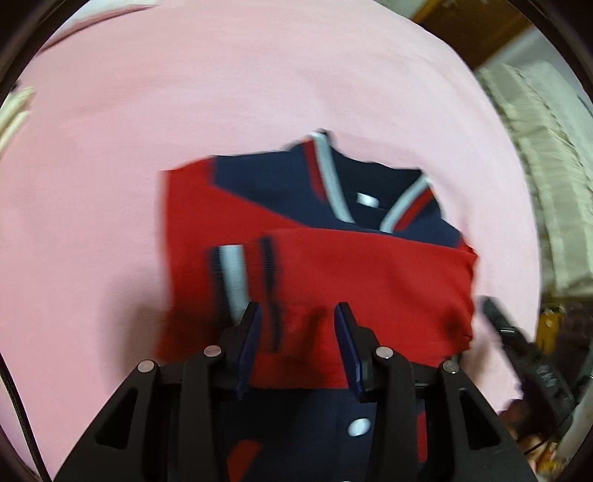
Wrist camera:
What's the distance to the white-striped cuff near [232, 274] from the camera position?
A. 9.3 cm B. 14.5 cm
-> B
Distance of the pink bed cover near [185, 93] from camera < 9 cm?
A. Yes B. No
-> B
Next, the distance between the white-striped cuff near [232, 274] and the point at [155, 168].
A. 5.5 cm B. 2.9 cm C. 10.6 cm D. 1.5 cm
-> C
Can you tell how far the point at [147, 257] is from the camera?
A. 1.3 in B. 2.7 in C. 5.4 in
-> C
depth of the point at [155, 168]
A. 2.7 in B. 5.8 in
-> B
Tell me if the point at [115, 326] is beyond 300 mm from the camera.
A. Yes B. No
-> B
